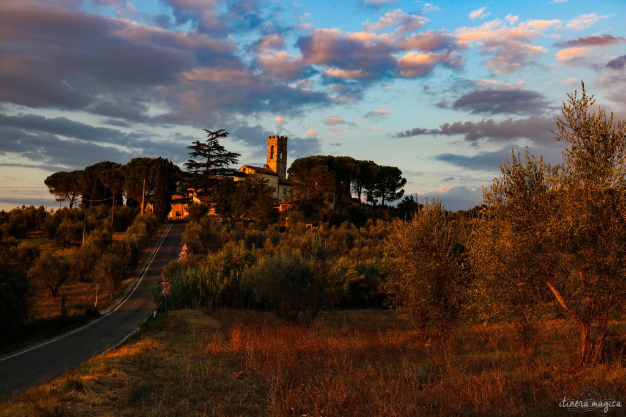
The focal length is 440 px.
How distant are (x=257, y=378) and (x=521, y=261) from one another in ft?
34.5

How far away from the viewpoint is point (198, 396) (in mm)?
13344

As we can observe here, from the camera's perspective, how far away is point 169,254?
221 feet

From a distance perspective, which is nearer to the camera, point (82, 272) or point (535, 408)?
point (535, 408)

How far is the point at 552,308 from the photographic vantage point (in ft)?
57.3

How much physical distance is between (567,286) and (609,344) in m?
3.84

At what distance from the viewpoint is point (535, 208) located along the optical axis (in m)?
17.0

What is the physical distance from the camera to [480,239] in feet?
62.0

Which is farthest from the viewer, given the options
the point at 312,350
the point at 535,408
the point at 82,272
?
the point at 82,272

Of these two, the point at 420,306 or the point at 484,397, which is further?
the point at 420,306

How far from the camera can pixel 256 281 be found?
27703 millimetres

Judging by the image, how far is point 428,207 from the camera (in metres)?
23.6

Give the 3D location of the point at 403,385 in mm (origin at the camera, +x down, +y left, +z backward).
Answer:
(5437, -2784, -13477)

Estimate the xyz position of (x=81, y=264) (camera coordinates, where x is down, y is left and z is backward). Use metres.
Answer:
(6.80, 28.27, -53.69)

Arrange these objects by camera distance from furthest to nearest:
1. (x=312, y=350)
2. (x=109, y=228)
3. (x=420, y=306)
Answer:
(x=109, y=228) → (x=420, y=306) → (x=312, y=350)

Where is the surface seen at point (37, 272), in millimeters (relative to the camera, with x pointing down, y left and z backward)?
(6628, 28438, -45375)

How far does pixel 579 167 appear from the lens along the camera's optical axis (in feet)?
53.2

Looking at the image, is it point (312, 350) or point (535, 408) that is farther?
point (312, 350)

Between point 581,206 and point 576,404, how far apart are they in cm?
664

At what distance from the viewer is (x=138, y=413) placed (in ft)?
39.2

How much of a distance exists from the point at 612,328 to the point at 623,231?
16.5 metres

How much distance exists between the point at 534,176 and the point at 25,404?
18.5m

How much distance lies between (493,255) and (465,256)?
763 cm
